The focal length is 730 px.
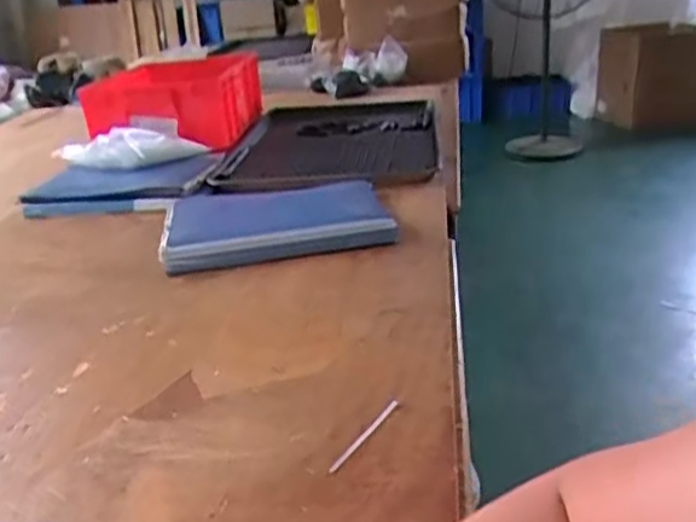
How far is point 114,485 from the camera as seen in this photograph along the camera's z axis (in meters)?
0.567

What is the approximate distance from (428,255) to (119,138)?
0.642 meters

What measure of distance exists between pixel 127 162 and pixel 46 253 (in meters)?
0.309

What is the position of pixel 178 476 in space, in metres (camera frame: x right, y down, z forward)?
(-0.134, 0.170, 0.570)

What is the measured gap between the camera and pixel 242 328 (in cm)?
77.4

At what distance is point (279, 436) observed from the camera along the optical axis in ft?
1.980

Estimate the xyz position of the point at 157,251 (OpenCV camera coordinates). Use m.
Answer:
(-0.250, -0.012, 0.951)

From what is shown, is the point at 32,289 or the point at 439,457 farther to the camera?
the point at 32,289

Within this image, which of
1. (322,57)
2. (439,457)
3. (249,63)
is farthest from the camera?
(322,57)

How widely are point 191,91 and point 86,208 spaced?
335 mm

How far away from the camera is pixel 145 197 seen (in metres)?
1.177

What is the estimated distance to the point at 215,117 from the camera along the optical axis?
4.711 feet

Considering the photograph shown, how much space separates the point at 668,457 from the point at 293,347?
0.461 metres

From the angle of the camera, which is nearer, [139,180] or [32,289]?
[32,289]

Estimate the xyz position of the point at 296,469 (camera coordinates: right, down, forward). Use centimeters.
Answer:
(-4.0, 16.2, 56.4)

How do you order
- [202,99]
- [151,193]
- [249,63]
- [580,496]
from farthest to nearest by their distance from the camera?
[249,63] > [202,99] > [151,193] > [580,496]

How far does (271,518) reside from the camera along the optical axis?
0.520 metres

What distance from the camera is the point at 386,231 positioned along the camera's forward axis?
0.956 metres

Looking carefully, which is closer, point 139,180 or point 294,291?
point 294,291

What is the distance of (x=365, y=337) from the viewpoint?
745 millimetres

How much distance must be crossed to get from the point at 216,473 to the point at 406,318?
268mm

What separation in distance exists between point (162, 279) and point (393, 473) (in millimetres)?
453

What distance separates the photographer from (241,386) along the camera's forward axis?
67.8 cm
